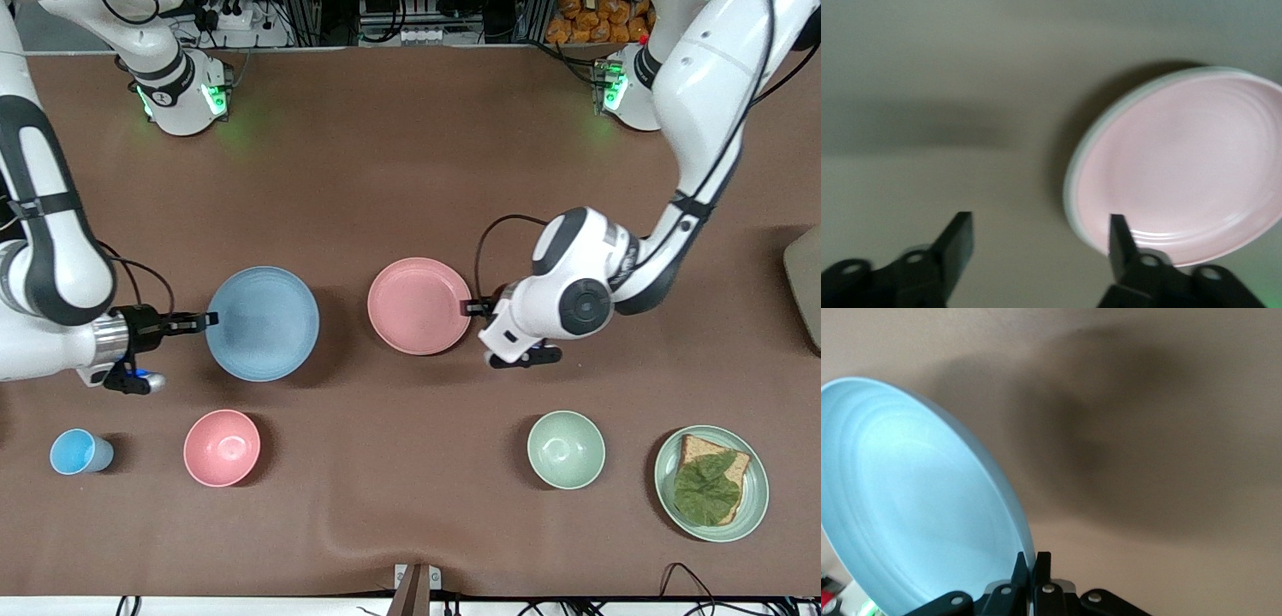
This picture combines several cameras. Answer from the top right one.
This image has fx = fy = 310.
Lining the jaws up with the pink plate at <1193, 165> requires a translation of 0.126 meters to the right and 0.014 meters up.
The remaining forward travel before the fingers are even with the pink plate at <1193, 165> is 0.104 meters.
